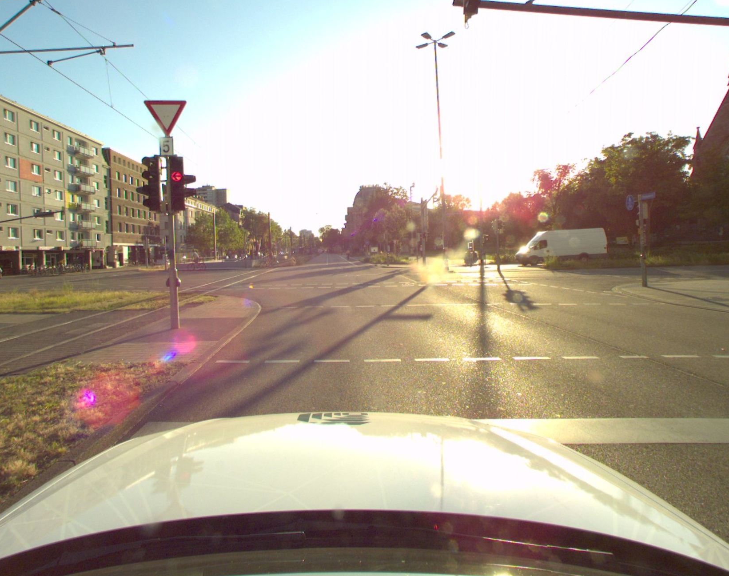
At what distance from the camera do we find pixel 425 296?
14.2 m

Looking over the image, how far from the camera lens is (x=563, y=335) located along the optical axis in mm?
7849

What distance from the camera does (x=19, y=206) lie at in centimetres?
4863

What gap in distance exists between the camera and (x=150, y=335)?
7.95 metres

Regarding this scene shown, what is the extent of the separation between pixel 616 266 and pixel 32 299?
2950 centimetres

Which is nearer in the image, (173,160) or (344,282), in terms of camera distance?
(173,160)

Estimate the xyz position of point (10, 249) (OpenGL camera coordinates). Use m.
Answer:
(-42.23, 4.41, -47.45)

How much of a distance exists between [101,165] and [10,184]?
20189 millimetres

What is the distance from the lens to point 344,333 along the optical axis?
7.98 meters

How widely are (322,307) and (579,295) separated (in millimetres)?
8397

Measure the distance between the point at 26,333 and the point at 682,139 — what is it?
69.5 meters

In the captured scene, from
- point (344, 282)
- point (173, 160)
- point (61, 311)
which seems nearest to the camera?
point (173, 160)

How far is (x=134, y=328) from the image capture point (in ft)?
28.7

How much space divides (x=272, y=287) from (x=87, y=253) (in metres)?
60.6

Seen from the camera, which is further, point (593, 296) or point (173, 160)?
point (593, 296)

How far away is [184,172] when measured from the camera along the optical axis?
820 cm

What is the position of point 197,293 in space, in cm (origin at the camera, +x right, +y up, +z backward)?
(-665, -20, -1652)

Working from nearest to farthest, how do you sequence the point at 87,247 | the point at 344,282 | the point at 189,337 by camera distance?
1. the point at 189,337
2. the point at 344,282
3. the point at 87,247

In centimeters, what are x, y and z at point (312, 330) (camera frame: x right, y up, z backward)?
(-102, -79, -825)

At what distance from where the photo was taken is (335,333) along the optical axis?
8080 millimetres

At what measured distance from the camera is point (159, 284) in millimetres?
22375

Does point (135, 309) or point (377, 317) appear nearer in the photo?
point (377, 317)

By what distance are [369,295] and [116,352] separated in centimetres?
911
